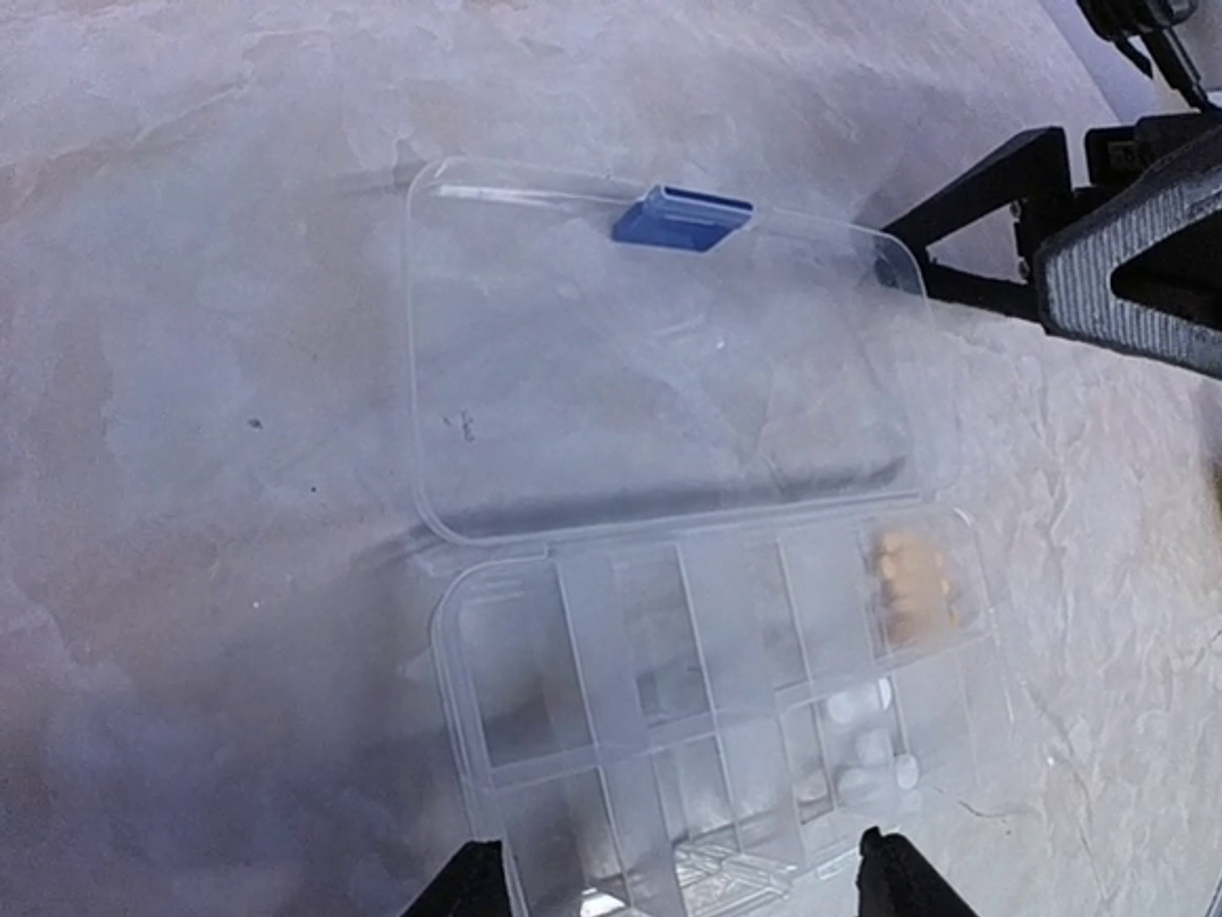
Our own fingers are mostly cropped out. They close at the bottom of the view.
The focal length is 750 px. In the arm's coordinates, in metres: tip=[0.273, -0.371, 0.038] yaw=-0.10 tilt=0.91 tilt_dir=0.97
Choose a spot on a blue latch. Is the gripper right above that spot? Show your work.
Blue latch: pixel (676, 219)
Going straight down, the gripper lands at: (592, 846)
Offset right in the picture: about 0.012 m
Offset up in the picture: about 0.126 m
Picture right, in the arm's axes = (cos(yaw), sin(yaw)) = (cos(-0.10), sin(-0.10)) = (0.995, -0.100)
Picture up, in the arm's axes = (-sin(yaw), cos(yaw)) = (0.100, 0.995)
Move = offset right * picture right + offset up * picture up = 0.012 * (0.995, -0.100) + 0.126 * (0.100, 0.995) = (0.025, 0.124) m
New position = tip + move = (0.273, -0.371) + (0.025, 0.124) = (0.298, -0.247) m
Length of the move = sqrt(0.025^2 + 0.124^2) = 0.126 m
Lined up (within 0.02 m)? 0.126 >= 0.02, so no
